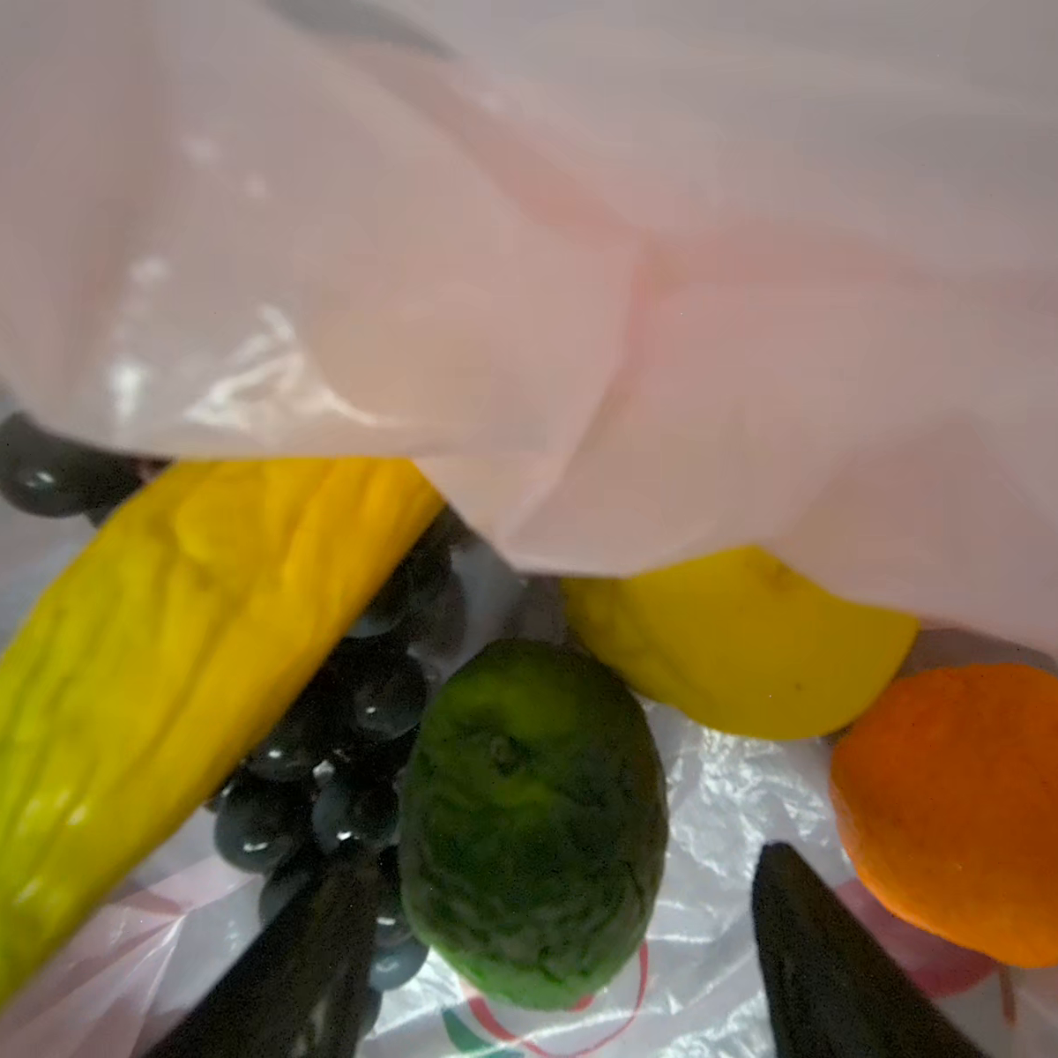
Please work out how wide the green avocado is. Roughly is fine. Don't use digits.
Five centimetres.
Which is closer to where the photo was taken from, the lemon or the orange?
The lemon.
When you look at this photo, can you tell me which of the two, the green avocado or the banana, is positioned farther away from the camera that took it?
The green avocado.
